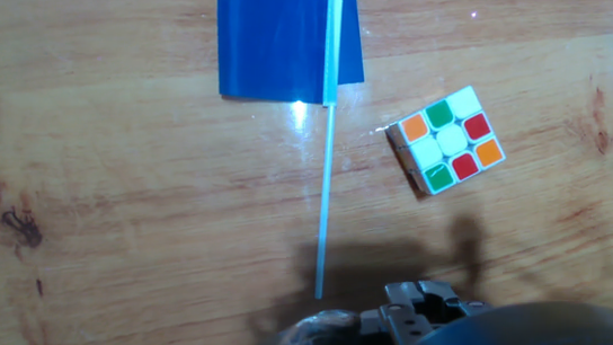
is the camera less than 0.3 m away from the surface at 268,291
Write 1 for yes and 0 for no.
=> 0
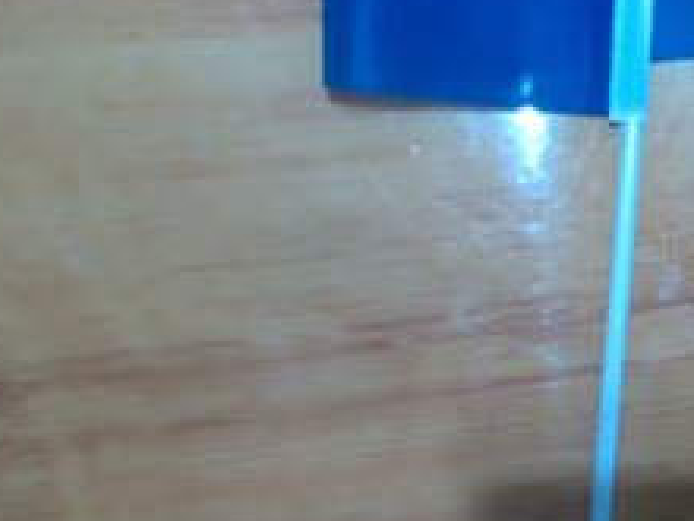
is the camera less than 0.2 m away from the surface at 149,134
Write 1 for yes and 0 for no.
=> 0
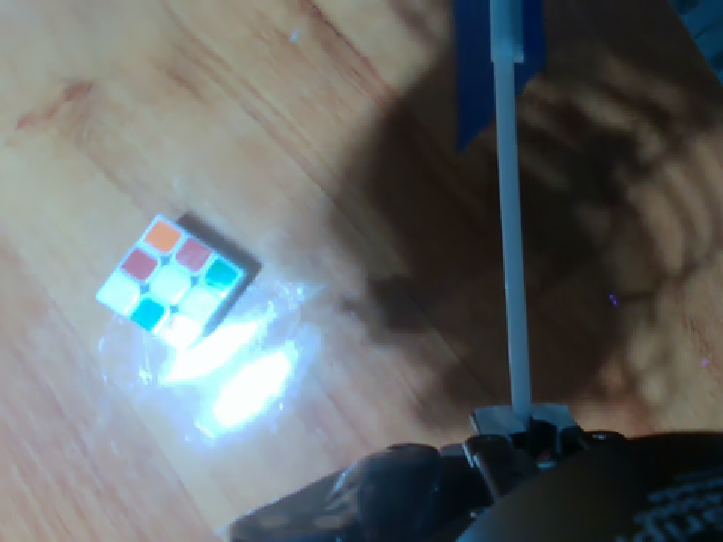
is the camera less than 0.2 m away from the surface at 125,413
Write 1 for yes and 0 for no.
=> 0
